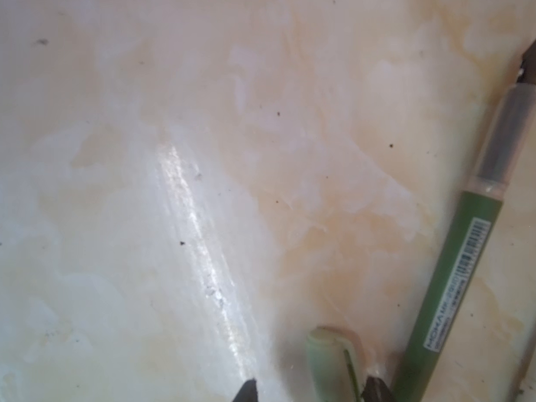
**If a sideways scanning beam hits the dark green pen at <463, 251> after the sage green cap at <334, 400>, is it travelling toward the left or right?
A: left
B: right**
B

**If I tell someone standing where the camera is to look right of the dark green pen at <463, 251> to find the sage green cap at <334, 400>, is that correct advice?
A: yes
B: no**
B

